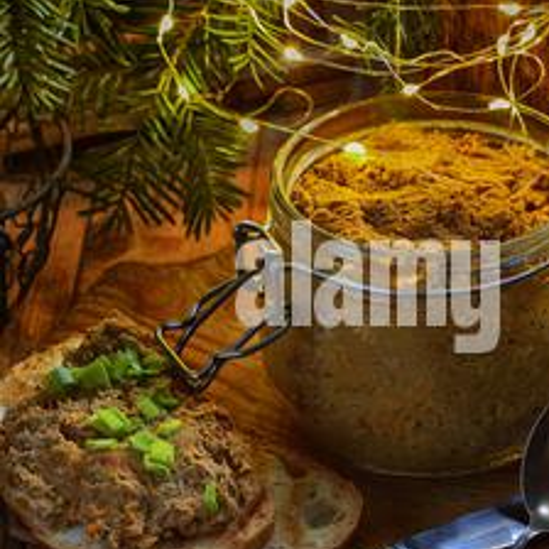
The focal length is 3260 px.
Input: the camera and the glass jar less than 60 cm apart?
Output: No.
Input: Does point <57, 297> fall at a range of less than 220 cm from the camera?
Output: Yes.
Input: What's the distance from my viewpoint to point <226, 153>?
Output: Approx. 118.4 cm.
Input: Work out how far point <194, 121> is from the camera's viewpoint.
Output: Approx. 117.7 cm.
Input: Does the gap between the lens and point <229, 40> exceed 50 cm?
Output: Yes.
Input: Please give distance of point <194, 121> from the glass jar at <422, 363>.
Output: Approx. 17.5 cm.
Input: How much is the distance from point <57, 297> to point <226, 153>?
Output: Approx. 8.3 cm.
